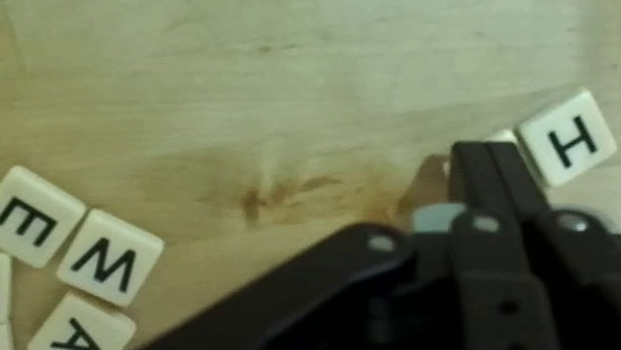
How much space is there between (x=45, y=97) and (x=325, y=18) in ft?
0.208

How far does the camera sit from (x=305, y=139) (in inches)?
6.85

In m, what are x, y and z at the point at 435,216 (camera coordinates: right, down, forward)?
(0.025, 0.008, 0.148)

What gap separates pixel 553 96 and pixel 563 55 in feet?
0.033

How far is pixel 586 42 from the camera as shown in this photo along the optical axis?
0.170m

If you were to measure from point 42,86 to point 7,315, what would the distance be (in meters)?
0.056

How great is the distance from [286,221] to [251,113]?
0.029 metres

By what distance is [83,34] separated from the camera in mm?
160

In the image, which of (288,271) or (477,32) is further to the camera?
(477,32)

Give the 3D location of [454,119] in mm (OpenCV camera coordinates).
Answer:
(34, -13, 175)

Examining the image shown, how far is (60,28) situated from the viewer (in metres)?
0.159

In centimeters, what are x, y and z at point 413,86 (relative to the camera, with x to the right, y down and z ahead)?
(2.4, -2.1, 17.1)

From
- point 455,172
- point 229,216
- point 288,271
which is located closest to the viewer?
point 288,271

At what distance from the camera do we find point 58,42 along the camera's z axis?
16.0 centimetres

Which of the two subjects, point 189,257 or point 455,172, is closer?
point 455,172

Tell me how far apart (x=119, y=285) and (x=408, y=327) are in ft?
0.269

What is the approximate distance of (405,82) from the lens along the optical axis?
0.170 meters

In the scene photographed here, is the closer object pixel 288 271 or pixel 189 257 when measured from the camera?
pixel 288 271

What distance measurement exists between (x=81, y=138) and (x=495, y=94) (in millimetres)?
95

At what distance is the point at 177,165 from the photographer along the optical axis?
17.4 centimetres

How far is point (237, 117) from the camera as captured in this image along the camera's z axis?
170mm

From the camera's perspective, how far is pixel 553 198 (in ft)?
0.611

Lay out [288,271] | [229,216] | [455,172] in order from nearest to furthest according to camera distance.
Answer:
1. [288,271]
2. [455,172]
3. [229,216]
